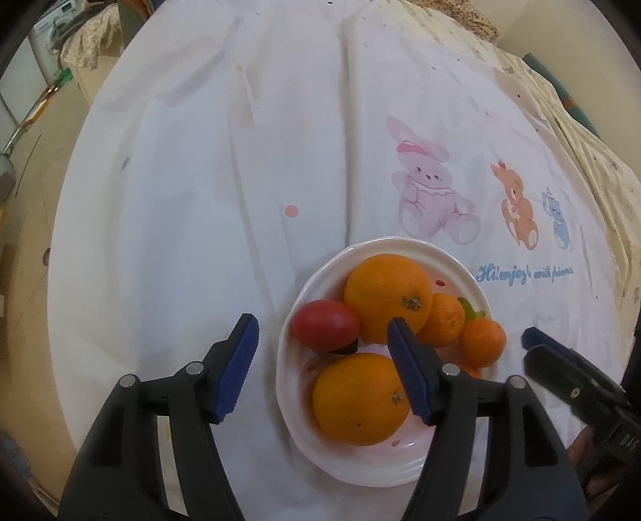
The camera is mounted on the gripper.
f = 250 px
When the spot at pixel [430, 142] and the spot at pixel [308, 126] are compared by camera distance, the farther is the spot at pixel [430, 142].
From the viewpoint of this photo, the spot at pixel [486, 313] is 18.9 centimetres away.
The camera sees the spot at pixel [502, 338] at a depth of 15.7 centimetres.
A string stretched from the spot at pixel [502, 338] to the spot at pixel [486, 313] would measure 3.6 centimetres.
The camera sees the spot at pixel [530, 314] at a depth of 21.9 centimetres.
The spot at pixel [201, 142] sits 16.9 centimetres from the camera.
Seen from the camera, the spot at pixel [264, 458] lies at a depth of 12.0 centimetres.
